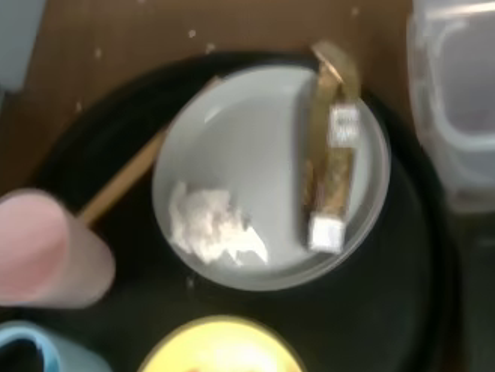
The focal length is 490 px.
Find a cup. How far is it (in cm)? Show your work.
Location: (41, 232)
Edge pixels: (38, 306), (44, 193)
Size in pixels = √((44 − 38)² + (306 − 193)²) = 113 px
Actual size ≈ 7.6 cm
Depth = focal length × actual size ÷ size in pixels = 490 × 7.6 ÷ 113 = 33.0 cm
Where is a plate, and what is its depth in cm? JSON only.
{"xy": [235, 143], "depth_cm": 41.8}
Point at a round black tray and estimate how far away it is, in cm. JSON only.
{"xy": [361, 320], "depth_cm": 34.5}
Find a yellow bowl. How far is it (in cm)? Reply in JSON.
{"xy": [224, 345], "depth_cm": 33.2}
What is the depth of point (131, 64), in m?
0.486
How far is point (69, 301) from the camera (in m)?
0.357
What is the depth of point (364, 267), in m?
0.359
